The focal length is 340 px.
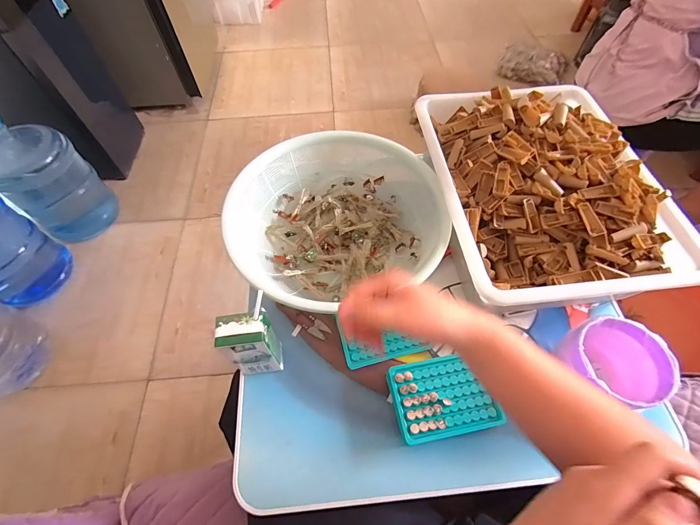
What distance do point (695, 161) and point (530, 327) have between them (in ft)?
4.89

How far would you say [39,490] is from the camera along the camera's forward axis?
0.82 metres

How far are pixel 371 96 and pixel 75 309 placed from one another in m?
1.48

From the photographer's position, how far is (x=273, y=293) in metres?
0.43

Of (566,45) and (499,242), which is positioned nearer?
(499,242)

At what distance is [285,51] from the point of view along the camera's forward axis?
1.82 m

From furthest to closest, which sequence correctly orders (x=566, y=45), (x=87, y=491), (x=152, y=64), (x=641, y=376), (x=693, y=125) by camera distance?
(x=566, y=45) > (x=152, y=64) > (x=693, y=125) > (x=87, y=491) > (x=641, y=376)

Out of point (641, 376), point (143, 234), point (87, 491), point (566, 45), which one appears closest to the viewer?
point (641, 376)

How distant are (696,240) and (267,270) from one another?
0.61 metres

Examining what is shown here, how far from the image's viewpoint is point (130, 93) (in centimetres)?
143.2

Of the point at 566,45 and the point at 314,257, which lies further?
the point at 566,45

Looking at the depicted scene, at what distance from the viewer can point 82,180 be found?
45.31 inches

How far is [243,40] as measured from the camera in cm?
200.6

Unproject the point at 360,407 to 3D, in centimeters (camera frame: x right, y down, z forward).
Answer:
(1.5, 21.0, 48.9)

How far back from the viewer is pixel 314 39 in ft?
6.41

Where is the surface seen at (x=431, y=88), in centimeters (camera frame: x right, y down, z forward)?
(34.0, -72.1, 140.1)

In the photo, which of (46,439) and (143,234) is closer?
(46,439)

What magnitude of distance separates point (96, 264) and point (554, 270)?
4.350 ft

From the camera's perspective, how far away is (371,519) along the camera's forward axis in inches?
15.63

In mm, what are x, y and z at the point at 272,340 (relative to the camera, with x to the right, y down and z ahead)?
(-100, 100, 433)

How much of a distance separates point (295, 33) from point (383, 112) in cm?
88.6

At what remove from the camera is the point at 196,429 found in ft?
3.00

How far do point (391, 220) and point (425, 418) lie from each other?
321 millimetres
